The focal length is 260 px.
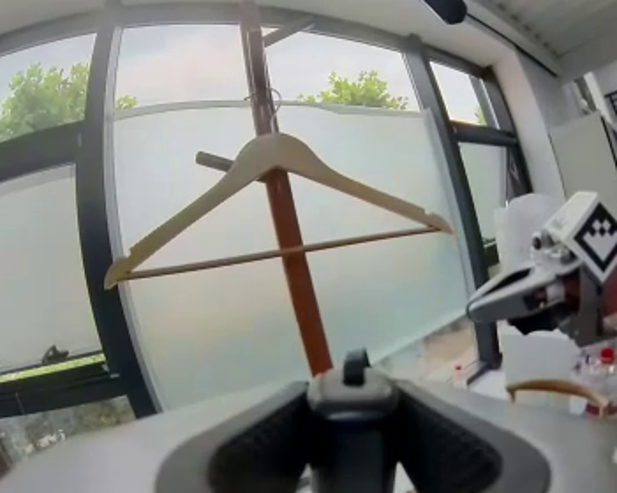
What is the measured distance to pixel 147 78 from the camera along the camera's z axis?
0.968 metres

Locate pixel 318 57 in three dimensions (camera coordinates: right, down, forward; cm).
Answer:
(2.8, -102.2, 126.1)

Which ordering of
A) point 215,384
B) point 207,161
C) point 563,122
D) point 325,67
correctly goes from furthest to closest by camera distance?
point 563,122
point 325,67
point 215,384
point 207,161

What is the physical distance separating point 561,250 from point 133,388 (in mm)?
1085

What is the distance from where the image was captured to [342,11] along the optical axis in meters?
1.199

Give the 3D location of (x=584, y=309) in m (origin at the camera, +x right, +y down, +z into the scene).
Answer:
(0.288, 0.067, 0.188)

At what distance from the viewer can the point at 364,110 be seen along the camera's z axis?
1.282 meters

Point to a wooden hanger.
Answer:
(277, 180)

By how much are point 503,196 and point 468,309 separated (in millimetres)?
1921

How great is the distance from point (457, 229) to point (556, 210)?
0.660 metres

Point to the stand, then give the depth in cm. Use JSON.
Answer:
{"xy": [288, 261], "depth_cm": 32.8}

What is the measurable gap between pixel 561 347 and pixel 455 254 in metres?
0.809

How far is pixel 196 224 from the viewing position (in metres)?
0.978

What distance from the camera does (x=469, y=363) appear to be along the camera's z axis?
4.490 ft

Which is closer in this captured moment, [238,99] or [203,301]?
[203,301]

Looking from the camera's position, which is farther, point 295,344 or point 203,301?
point 295,344

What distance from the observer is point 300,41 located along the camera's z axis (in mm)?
1235

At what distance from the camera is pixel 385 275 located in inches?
47.75

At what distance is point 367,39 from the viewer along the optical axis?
1.335 metres
